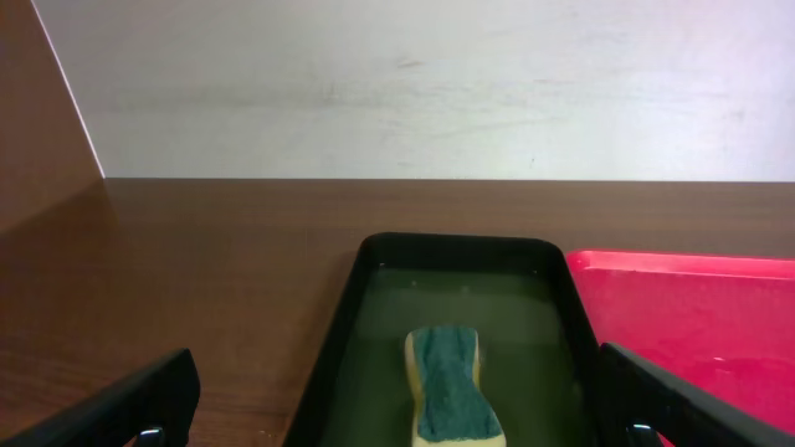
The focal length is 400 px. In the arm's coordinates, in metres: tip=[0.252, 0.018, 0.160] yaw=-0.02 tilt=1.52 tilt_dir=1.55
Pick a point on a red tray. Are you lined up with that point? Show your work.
Red tray: at (693, 309)
Going straight down, the gripper lands: below the image
Error right in the image ≈ 0.257 m
Error up in the image ≈ 0.204 m
Image right, in the arm's axes = (cos(yaw), sin(yaw)) = (cos(-0.02), sin(-0.02)) = (1.000, -0.020)
Image up, in the arm's axes = (-sin(yaw), cos(yaw)) = (0.020, 1.000)
Move = error right × image right + error up × image up = 0.257 × (1.000, -0.020) + 0.204 × (0.020, 1.000) = (0.261, 0.199) m
Goal = tip + move = (0.252, 0.018) + (0.261, 0.199) = (0.513, 0.217) m
Distance to move = √(0.261² + 0.199²) = 0.328 m
Lined up (within 0.02 m)? 0.328 ≥ 0.02, so no
